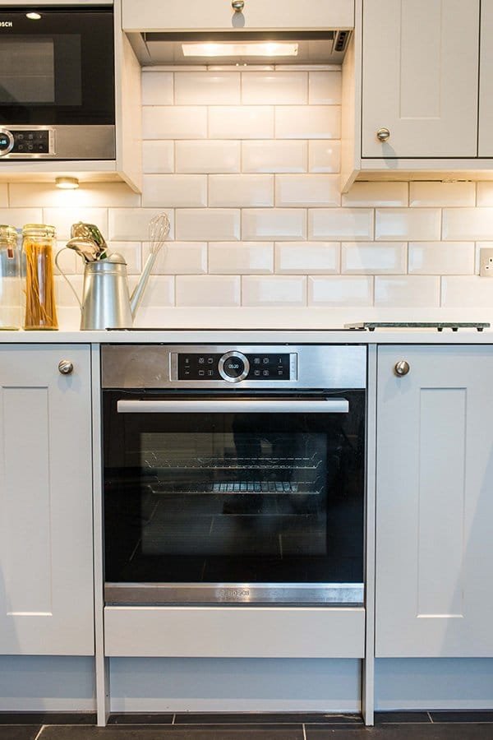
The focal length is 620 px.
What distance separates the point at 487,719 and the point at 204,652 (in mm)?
750

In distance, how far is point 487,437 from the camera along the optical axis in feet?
4.95

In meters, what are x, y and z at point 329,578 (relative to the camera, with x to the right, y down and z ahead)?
(0.21, 0.51, 1.53)

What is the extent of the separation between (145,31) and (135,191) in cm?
47

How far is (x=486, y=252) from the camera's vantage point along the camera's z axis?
6.69 feet

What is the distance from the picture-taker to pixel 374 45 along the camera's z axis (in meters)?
1.71

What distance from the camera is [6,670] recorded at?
5.27 ft

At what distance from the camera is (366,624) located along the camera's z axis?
1.53 meters

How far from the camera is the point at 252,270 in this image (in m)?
2.06

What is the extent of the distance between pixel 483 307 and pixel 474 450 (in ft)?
2.34

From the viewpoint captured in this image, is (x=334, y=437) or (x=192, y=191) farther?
(x=192, y=191)

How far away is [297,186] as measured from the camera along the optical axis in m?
2.04

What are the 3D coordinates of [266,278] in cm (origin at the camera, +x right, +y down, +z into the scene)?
(7, -31, 206)

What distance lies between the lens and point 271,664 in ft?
5.20

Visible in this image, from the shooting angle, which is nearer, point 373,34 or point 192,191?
point 373,34

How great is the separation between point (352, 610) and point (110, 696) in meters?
0.67

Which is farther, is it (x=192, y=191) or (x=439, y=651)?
(x=192, y=191)

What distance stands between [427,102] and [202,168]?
73cm

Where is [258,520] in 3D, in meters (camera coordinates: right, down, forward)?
(0.03, 0.37, 1.53)

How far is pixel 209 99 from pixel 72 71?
46 cm

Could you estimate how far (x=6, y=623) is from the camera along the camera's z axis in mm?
1537
